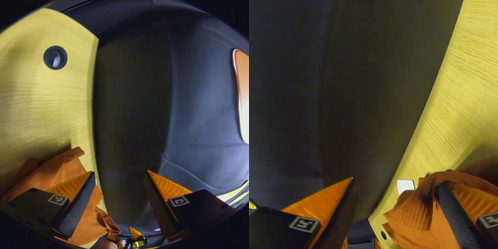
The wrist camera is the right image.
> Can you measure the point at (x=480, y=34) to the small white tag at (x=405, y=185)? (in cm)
Roughly 36.9cm in a straight line.
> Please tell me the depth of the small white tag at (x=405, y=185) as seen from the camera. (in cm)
37.7cm.
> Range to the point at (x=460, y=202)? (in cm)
The depth is 9.4cm.
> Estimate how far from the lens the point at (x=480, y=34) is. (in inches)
Maybe 6.6in.
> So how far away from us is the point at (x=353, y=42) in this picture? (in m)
Maybe 0.163m.
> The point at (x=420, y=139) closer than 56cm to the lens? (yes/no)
Yes
